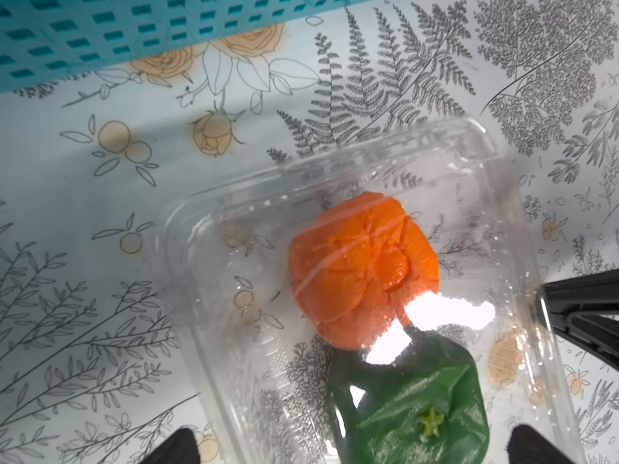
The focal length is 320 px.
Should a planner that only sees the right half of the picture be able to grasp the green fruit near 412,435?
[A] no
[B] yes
B
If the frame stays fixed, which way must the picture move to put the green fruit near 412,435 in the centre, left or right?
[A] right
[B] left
B
